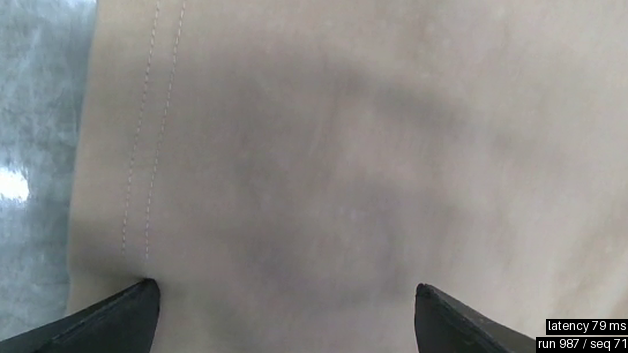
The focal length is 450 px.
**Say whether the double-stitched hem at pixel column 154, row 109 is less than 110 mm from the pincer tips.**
yes

